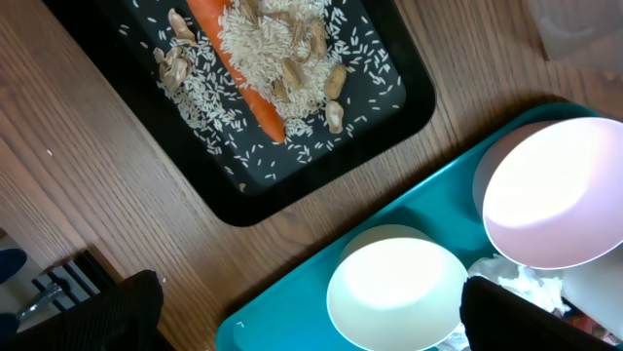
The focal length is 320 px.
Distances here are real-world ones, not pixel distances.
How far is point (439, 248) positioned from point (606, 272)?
0.124 m

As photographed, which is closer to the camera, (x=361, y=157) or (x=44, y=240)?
(x=361, y=157)

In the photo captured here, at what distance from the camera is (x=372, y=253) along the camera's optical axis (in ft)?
0.970

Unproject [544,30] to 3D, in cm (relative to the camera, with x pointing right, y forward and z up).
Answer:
(17.0, 22.9, 10.6)

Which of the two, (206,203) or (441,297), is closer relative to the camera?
(206,203)

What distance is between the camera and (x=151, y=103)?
0.244 metres

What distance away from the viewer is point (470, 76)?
0.246m

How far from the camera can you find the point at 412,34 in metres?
0.237

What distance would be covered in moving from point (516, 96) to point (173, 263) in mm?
344

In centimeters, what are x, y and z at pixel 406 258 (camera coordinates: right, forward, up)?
(8.8, 29.7, -7.8)

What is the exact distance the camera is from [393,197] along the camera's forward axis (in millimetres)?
284

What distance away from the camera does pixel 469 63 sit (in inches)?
9.54

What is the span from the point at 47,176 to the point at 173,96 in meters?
0.149

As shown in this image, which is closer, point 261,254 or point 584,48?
point 584,48

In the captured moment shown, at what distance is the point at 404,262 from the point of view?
29.9 cm

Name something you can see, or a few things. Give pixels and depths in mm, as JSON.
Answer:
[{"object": "white bowl", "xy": [395, 292], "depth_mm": 310}]

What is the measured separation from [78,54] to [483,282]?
12.15 inches

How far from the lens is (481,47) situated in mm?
238
